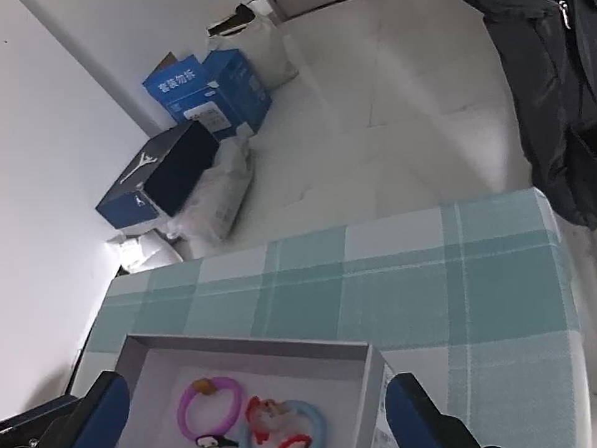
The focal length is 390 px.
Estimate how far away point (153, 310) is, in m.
0.37
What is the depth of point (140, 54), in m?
1.27
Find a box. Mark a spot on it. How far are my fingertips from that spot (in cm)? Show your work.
Where the fingertips would meet: at (262, 378), depth ≈ 12.9 cm
Box: at (163, 172), depth ≈ 100.3 cm
Ahead = object depth − fingertip depth = 100.3 − 12.9 = 87.4 cm
Right of the fingertips ≈ -26.3 cm
Down from the fingertips ≈ -30.7 cm
Distance = √(ahead² + right² + down²) = √(87.4² + (-26.3)² + (-30.7)²) = 96.3 cm
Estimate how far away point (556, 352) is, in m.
0.16
